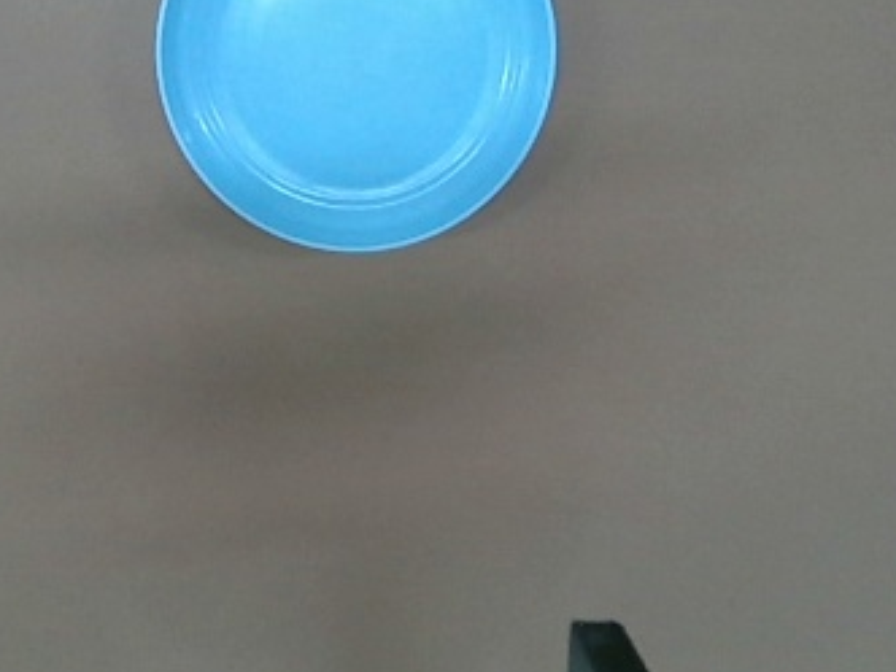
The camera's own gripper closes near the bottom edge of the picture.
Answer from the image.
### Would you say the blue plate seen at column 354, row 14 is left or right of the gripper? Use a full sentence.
The blue plate seen at column 354, row 14 lies to the gripper's right.

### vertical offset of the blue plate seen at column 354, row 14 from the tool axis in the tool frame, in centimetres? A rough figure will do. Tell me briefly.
Shift 15 cm up.

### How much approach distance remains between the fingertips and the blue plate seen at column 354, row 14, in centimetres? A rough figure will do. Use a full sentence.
Projected onto the approach axis, the distance from the fingertips to the blue plate seen at column 354, row 14 comes to 38 cm.

